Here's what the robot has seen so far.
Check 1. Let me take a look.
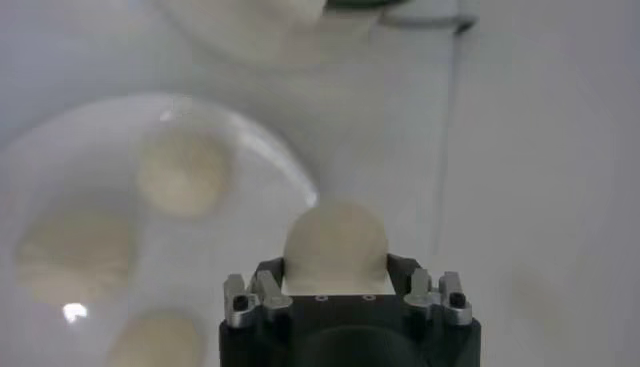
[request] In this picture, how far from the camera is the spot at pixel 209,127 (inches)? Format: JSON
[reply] {"answer_in": 12.7}
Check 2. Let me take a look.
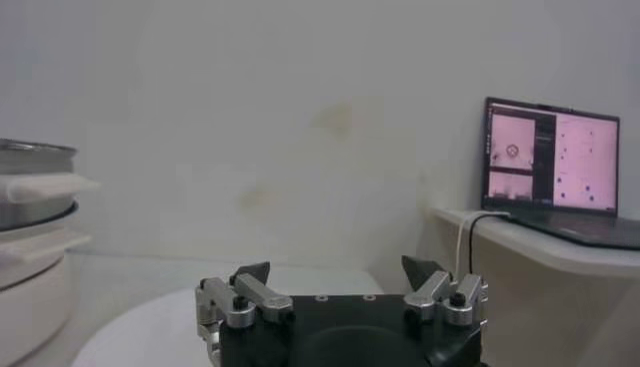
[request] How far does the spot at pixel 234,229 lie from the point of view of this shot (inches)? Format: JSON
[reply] {"answer_in": 27.0}
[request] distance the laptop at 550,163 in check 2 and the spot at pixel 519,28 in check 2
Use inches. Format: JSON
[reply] {"answer_in": 12.8}
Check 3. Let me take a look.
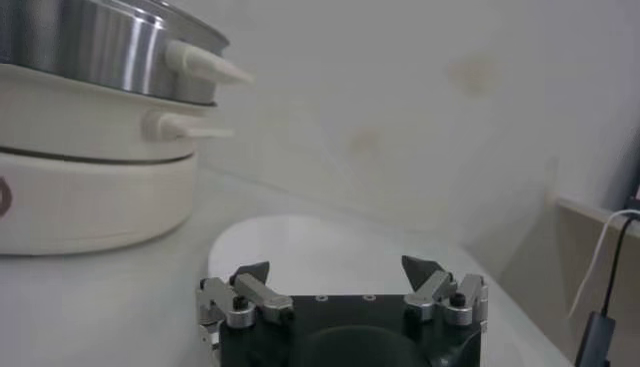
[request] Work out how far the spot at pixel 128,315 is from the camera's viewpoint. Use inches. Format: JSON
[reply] {"answer_in": 9.5}
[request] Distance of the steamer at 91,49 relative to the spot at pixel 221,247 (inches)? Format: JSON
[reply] {"answer_in": 7.5}
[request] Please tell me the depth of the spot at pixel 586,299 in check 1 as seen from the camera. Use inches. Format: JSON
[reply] {"answer_in": 11.5}
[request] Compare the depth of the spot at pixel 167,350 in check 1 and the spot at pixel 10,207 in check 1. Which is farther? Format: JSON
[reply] {"answer": "spot at pixel 167,350 in check 1"}
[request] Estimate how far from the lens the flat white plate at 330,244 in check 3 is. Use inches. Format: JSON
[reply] {"answer_in": 17.6}
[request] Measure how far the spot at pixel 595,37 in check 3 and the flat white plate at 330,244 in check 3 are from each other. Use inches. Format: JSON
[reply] {"answer_in": 24.4}
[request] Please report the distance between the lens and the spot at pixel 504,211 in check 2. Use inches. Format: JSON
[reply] {"answer_in": 28.2}
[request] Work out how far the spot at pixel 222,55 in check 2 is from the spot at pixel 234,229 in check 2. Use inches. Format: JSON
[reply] {"answer_in": 13.8}
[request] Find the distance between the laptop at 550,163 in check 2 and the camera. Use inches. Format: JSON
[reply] {"answer_in": 30.3}
